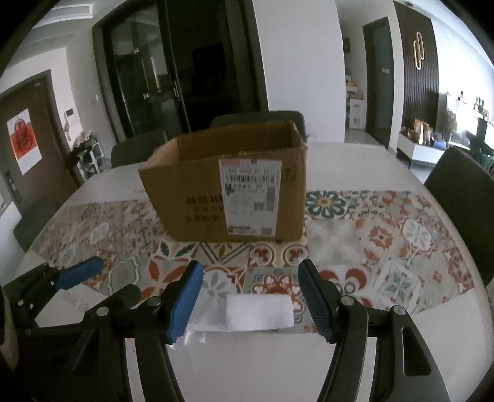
Prompt: Give me the signed offset of the box label from the camera along each of the axes x right, y down, z forward, in cm.
Response: (0.0, -3.8, 23.3)

